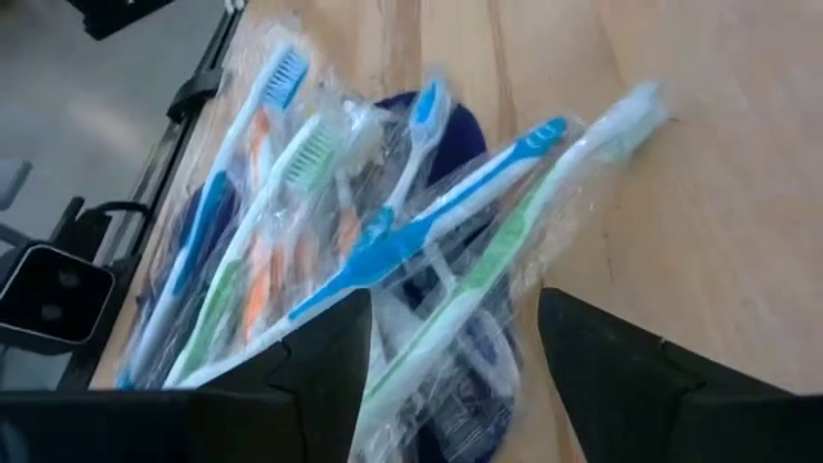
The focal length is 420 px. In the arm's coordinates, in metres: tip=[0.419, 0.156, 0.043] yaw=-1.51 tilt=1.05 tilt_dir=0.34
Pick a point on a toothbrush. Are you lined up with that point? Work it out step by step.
Toothbrush: pixel (624, 127)
Going straight down, the gripper lands at: (491, 346)
Gap right in the image ≈ 0.060 m
Gap up in the image ≈ 0.073 m
Image right, in the arm's axes = (cos(yaw), sin(yaw)) = (cos(-1.51), sin(-1.51)) = (0.061, -0.998)
Image up, in the arm's axes = (-sin(yaw), cos(yaw)) = (0.998, 0.061)
Move = gap right × image right + gap up × image up = 0.060 × (0.061, -0.998) + 0.073 × (0.998, 0.061) = (0.077, -0.055) m
Target = tip + move = (0.419, 0.156) + (0.077, -0.055) = (0.496, 0.101) m
Length of the move = √(0.077² + (-0.055)²) = 0.095 m
Lined up (within 0.02 m)? 0.095 ≥ 0.02, so no
